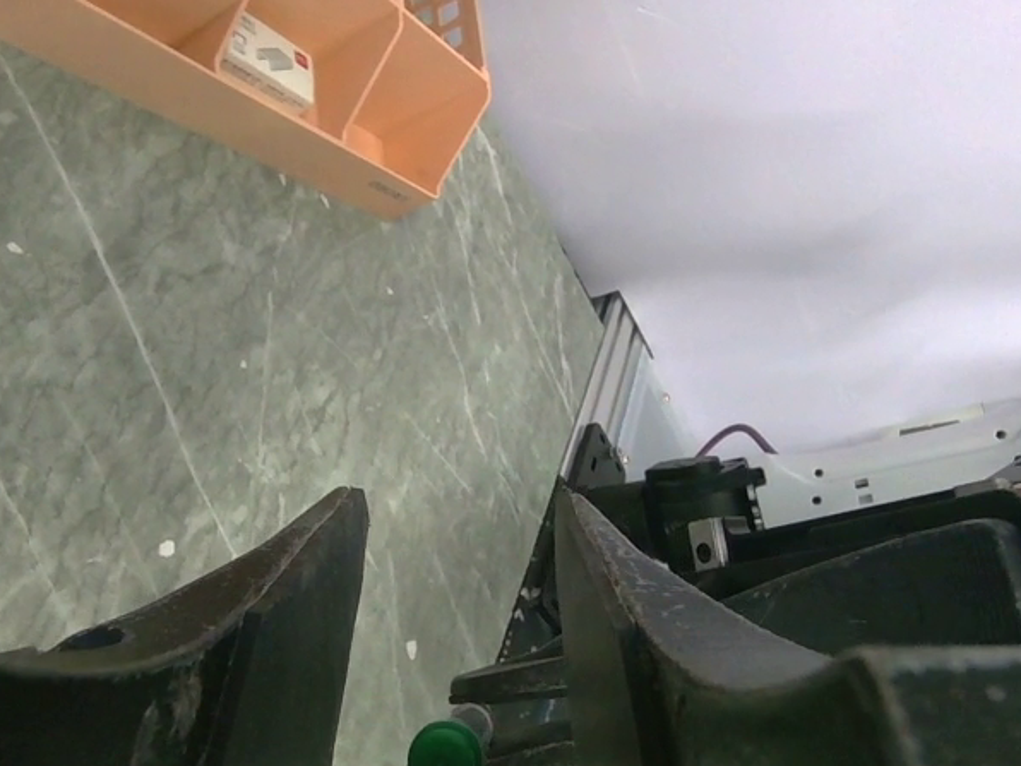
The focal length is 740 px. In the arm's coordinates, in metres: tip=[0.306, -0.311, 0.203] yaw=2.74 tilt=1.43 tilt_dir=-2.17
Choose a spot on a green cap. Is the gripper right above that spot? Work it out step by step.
Green cap: at (444, 761)
Where the gripper would land: (11, 606)
Offset right in the picture ≈ -0.024 m (as if seen from straight overhead; perspective puts the point's pixel right of the landing spot)
Offset up in the picture ≈ -0.047 m
Picture right, in the arm's axes = (cos(yaw), sin(yaw)) = (cos(2.74), sin(2.74)) = (-0.920, 0.391)
Picture up, in the arm's axes = (-sin(yaw), cos(yaw)) = (-0.391, -0.920)
Move = offset right × picture right + offset up × picture up = -0.024 × (-0.920, 0.391) + (-0.047) × (-0.391, -0.920) = (0.040, 0.034) m
New position = tip + move = (0.306, -0.311) + (0.040, 0.034) = (0.346, -0.277) m
Distance to move = √(0.040² + 0.034²) = 0.052 m
Lined up (within 0.02 m)? 0.052 ≥ 0.02, so no
